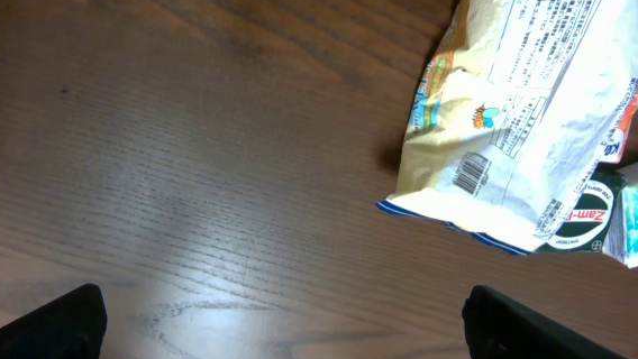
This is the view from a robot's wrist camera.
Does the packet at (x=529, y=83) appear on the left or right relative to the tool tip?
right
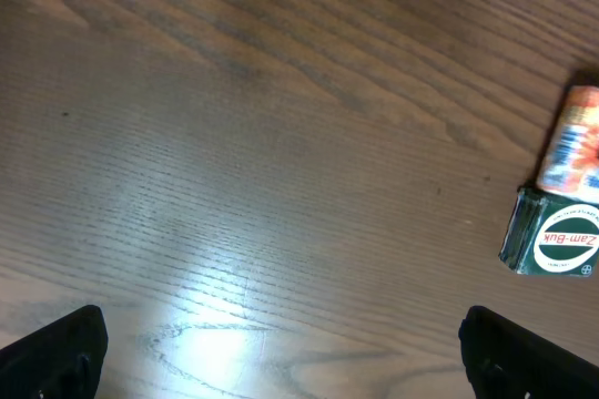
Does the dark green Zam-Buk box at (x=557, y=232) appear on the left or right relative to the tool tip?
right
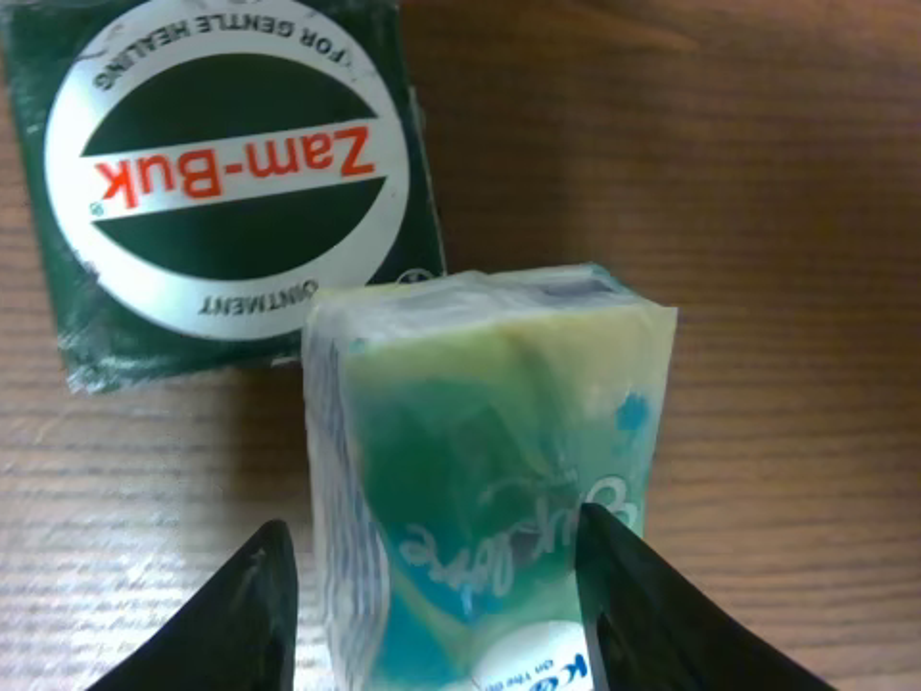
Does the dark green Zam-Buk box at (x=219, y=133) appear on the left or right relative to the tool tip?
left
